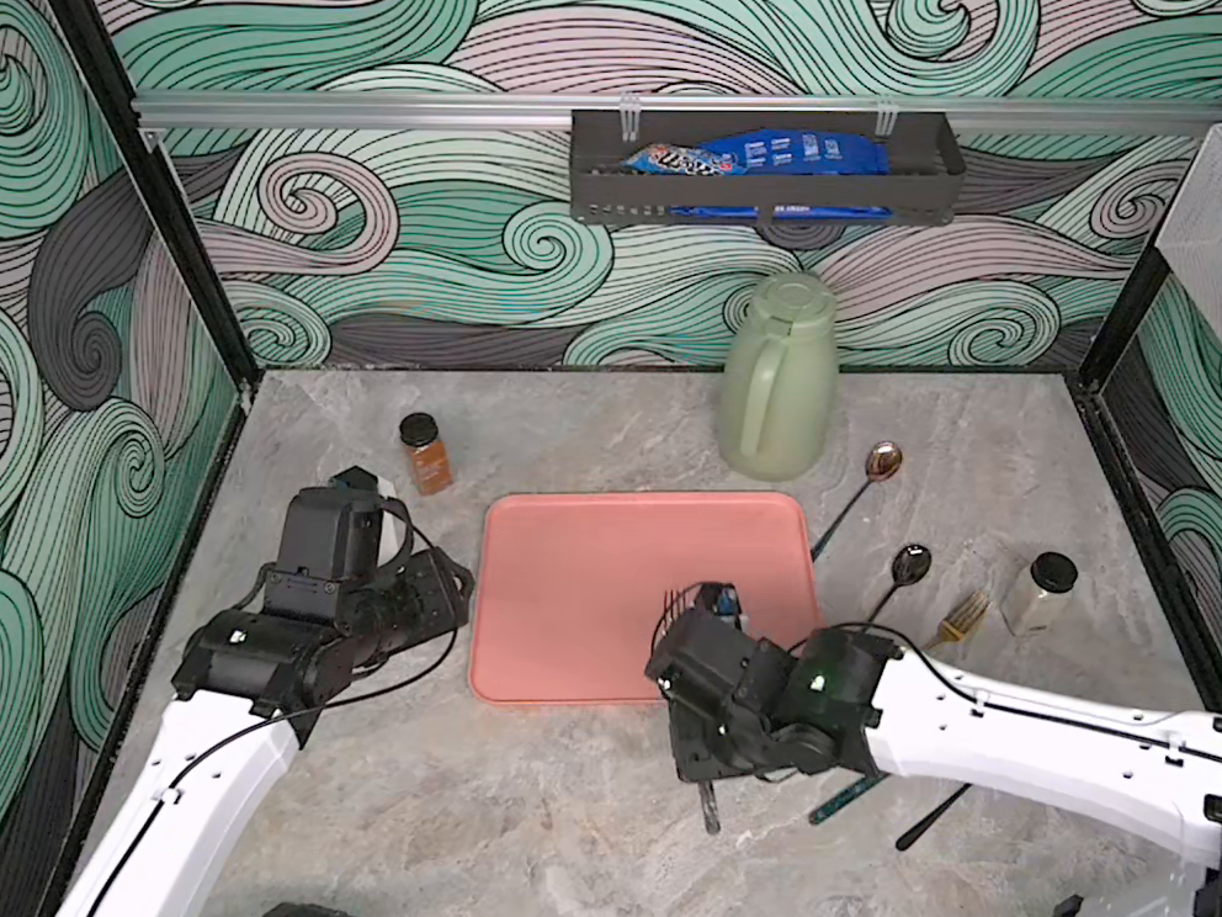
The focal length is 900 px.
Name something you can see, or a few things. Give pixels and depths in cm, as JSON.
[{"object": "blue snack bag", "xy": [758, 152], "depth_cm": 94.3}, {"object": "orange spice jar black lid", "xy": [419, 429], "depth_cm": 104.0}]
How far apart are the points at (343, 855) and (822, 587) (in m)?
0.563
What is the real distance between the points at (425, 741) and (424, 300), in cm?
58.6
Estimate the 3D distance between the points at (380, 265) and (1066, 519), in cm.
91.3
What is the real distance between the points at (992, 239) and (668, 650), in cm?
77.8
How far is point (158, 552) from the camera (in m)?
1.063
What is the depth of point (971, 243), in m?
1.125
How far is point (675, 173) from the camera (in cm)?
91.1
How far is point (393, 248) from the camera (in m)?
1.133
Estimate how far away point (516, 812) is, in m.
0.857
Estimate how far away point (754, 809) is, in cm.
86.1
